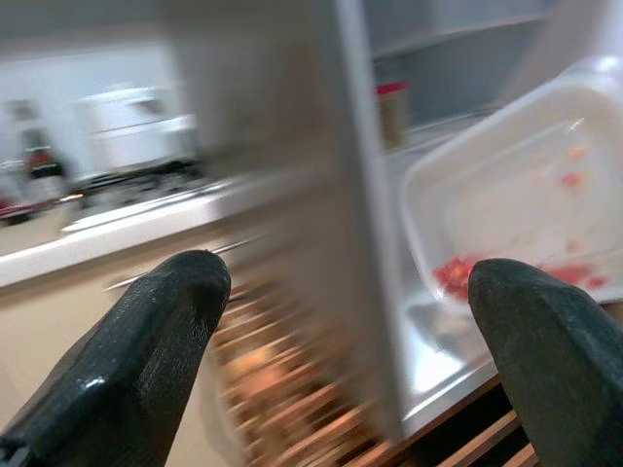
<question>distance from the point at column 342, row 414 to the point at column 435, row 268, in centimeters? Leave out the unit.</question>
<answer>17.4</answer>
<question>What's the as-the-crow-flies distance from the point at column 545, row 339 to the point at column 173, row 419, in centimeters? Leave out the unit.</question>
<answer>7.0</answer>
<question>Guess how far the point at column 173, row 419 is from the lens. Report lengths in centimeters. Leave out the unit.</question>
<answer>7.4</answer>
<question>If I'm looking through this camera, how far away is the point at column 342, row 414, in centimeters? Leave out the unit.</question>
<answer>39.2</answer>
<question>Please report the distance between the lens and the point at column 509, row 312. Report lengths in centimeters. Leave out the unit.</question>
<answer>8.4</answer>
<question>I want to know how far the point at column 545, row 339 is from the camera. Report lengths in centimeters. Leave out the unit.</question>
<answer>7.2</answer>
